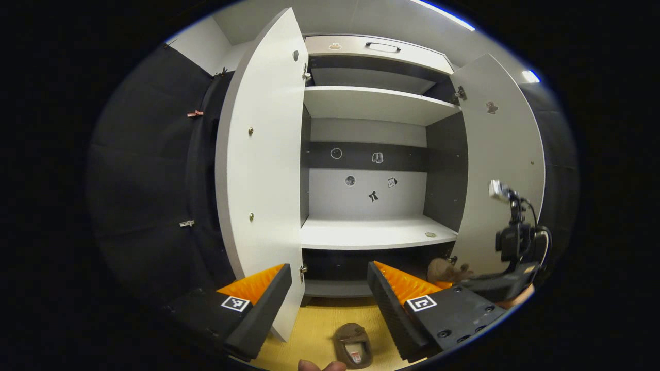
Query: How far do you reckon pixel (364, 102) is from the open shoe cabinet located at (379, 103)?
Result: 4.6 cm
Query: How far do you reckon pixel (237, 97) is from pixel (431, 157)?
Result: 68.8 cm
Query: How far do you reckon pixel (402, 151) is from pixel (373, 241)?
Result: 44.2 cm
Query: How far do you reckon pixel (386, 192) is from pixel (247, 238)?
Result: 59.1 cm
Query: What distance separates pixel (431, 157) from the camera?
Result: 57.8 cm
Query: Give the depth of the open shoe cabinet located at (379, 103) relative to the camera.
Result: 43.2 cm
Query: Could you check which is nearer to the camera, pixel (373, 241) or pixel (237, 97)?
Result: Pixel (237, 97)
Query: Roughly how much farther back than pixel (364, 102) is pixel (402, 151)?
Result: 19.5 cm
